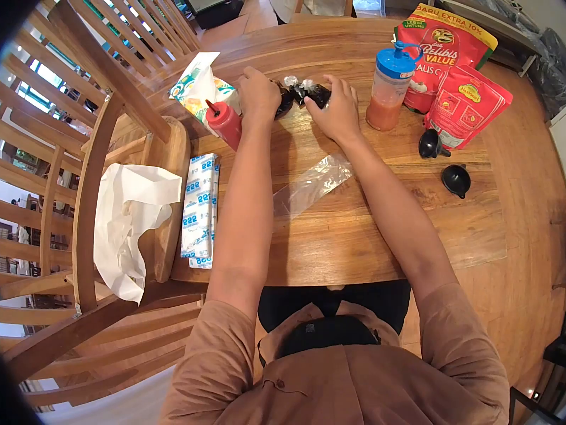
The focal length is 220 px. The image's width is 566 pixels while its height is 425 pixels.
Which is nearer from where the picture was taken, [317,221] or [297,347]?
[317,221]

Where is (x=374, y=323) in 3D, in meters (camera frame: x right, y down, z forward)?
(0.217, 0.271, 0.445)

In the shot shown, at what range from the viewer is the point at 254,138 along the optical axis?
1.000 ft

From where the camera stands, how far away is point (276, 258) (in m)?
0.388

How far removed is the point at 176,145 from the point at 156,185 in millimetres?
161

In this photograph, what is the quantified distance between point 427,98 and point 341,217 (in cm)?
29.9

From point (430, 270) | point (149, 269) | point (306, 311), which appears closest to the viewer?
point (430, 270)

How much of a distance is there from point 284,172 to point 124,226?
1.101ft

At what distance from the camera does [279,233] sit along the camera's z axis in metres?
0.394

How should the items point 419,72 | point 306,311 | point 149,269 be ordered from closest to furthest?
point 419,72
point 149,269
point 306,311

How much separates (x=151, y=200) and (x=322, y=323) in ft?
1.452

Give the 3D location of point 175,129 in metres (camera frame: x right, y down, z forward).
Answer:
(-0.258, -0.193, 0.448)

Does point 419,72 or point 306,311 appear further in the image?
point 306,311

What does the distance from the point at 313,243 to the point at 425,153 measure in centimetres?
28.3

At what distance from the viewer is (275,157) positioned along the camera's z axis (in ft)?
1.392

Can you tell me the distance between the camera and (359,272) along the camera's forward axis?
1.147 feet

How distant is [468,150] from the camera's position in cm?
32.9

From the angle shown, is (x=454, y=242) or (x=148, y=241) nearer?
(x=454, y=242)

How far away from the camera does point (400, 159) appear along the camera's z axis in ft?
1.203

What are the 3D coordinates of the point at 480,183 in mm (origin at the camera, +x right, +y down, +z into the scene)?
(412, -61, 313)

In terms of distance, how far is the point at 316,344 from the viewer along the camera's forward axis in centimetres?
42.7

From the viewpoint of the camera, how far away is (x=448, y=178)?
1.060 feet

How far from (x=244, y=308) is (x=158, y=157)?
380 mm
